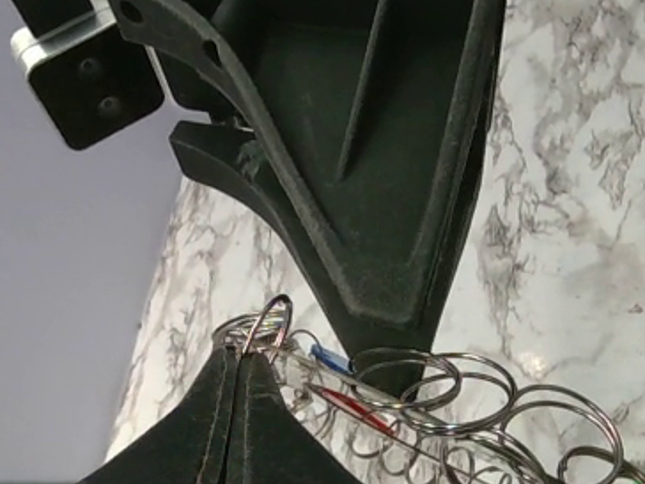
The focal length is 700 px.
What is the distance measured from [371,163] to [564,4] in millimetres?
549

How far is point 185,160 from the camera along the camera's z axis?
9.28 inches

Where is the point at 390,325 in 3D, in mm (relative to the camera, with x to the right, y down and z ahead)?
(13, 16, 136)

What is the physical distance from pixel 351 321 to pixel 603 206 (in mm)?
389

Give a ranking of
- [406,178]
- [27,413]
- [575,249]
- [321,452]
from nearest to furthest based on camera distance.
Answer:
[321,452] < [406,178] < [575,249] < [27,413]

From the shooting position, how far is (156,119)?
1.005 m

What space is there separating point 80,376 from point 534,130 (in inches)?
22.17

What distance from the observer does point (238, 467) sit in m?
0.083

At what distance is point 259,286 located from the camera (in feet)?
2.415

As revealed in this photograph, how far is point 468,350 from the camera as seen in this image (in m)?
0.514

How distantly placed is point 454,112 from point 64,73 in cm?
13.9

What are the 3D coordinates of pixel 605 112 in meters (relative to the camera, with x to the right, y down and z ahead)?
(0.210, -0.096, 0.539)

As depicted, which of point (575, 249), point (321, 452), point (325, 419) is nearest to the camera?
point (321, 452)

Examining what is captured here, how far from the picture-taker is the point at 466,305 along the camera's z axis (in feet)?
1.760

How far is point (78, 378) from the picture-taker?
795mm

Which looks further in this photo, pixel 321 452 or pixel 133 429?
pixel 133 429

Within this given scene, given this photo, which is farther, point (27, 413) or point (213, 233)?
point (213, 233)

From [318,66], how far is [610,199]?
1.264 ft

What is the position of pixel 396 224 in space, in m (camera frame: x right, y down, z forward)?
(0.015, -0.004, 0.145)

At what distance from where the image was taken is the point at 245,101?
162 mm

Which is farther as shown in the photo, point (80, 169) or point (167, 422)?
point (80, 169)

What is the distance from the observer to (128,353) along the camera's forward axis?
85.7 cm

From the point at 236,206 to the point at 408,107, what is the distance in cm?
70.3
